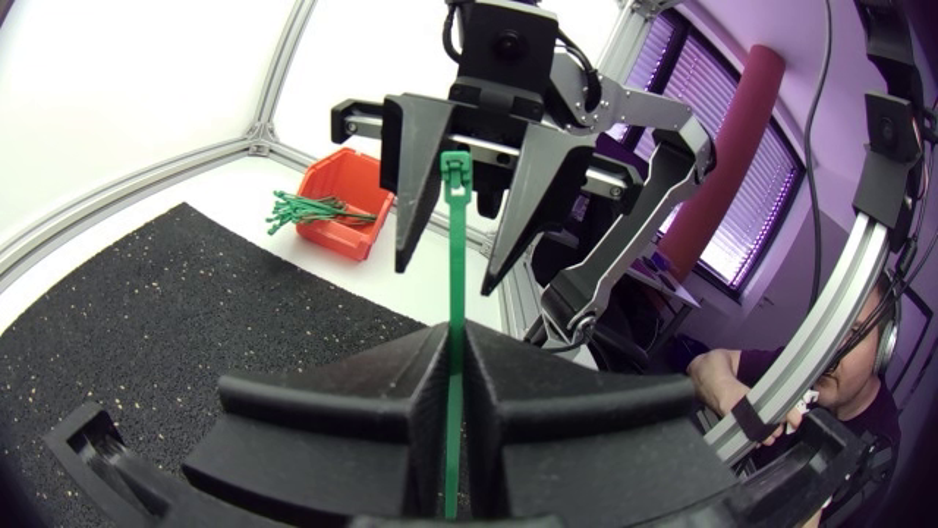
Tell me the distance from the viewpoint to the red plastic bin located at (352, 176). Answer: 669 mm.
